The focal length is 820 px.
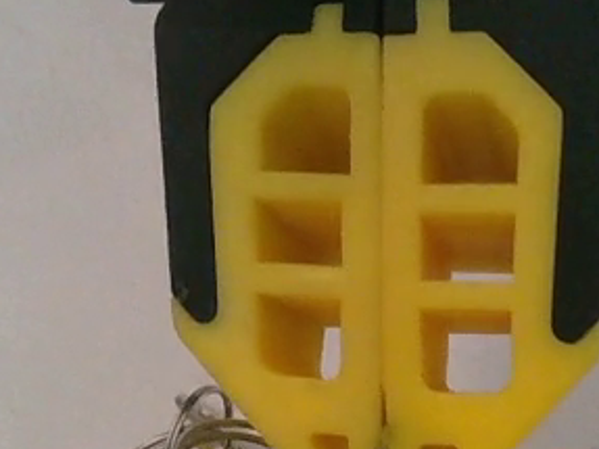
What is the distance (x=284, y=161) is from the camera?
0.10 meters

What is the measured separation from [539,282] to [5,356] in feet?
1.02

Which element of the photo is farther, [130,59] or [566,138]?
[130,59]

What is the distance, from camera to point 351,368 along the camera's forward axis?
0.314 ft

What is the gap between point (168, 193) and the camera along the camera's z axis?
0.327ft

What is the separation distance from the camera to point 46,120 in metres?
0.40

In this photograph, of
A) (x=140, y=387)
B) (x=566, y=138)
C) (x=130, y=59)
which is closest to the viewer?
(x=566, y=138)

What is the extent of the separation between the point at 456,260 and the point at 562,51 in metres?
0.03

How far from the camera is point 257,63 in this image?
0.10 m

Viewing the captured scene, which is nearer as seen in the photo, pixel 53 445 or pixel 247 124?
pixel 247 124

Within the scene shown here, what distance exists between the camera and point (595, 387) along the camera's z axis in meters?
0.27

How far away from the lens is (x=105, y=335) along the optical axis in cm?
34.5

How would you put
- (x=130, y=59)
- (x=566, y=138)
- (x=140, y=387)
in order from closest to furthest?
(x=566, y=138) < (x=140, y=387) < (x=130, y=59)

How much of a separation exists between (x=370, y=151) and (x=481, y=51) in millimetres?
16

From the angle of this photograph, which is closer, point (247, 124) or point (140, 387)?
point (247, 124)

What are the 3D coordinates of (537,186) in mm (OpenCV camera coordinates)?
(26, -4, 88)

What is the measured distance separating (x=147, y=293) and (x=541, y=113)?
27.6 centimetres

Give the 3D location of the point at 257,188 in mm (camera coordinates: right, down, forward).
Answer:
(-5, -4, 97)

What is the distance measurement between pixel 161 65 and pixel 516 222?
45 mm

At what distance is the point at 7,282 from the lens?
372 millimetres

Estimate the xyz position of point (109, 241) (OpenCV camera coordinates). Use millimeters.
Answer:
(-81, 8, 362)

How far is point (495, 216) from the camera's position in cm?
9.0
